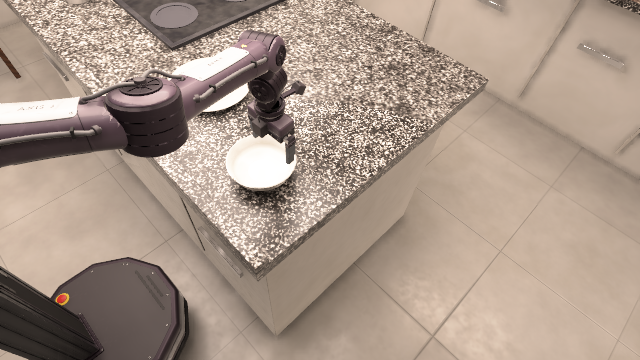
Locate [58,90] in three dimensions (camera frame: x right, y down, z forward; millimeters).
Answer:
(-1703, -583, 2460)

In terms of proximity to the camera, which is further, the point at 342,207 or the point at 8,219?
the point at 8,219

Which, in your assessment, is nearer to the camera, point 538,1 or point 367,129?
point 367,129

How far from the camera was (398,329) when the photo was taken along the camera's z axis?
5.532ft

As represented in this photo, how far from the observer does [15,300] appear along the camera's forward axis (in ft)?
3.126

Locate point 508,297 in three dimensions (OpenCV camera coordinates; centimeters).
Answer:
(89.8, 56.0, 179.9)

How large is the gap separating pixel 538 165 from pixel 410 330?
4.406ft

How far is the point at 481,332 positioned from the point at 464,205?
2.226ft

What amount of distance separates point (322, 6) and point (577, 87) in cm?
168.0

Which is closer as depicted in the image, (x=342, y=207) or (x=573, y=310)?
(x=342, y=207)

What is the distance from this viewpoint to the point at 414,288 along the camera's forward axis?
180.1 centimetres

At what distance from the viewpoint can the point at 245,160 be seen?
1018 millimetres

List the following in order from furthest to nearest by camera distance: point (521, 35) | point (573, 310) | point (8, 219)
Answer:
point (521, 35)
point (8, 219)
point (573, 310)

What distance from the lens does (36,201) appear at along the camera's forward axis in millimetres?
1971

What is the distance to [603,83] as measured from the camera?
6.964 feet

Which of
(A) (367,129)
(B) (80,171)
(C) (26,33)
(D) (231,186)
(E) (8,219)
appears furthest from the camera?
(C) (26,33)

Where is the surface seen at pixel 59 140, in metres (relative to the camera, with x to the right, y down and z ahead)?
(-0.319, -0.048, 0.463)

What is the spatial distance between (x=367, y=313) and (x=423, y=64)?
1.097 m

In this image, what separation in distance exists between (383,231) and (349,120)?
36.34 inches

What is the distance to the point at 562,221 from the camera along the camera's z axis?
2068mm

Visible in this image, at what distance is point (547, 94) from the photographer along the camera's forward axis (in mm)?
2382

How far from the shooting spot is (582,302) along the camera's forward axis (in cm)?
180.4

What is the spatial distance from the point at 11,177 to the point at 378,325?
2.078m
